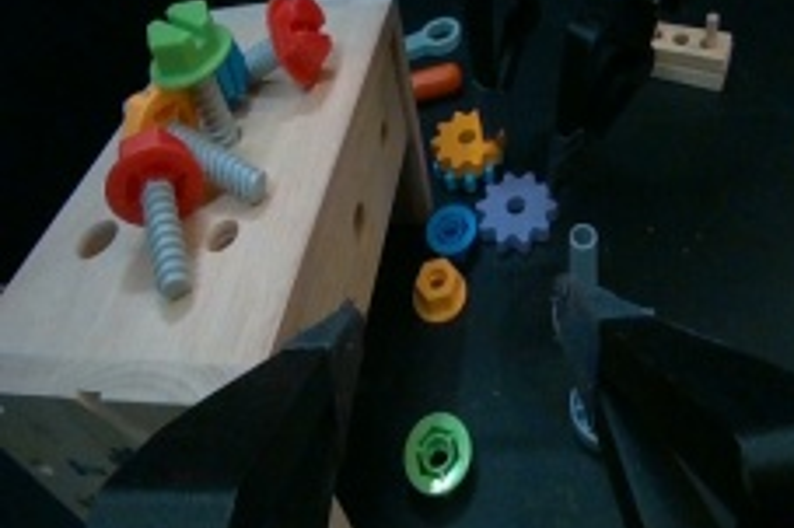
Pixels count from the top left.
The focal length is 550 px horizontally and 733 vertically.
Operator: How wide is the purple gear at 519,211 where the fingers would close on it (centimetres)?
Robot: It's about 5 centimetres across.
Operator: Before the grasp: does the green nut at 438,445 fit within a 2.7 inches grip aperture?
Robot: Yes.
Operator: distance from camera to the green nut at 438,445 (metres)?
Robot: I'd estimate 0.28 metres.
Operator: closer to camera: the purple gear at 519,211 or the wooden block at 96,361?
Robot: The wooden block is closest.
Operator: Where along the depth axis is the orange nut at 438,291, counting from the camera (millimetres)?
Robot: 340 millimetres.
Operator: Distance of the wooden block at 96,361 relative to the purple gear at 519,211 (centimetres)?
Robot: That's roughly 26 centimetres.
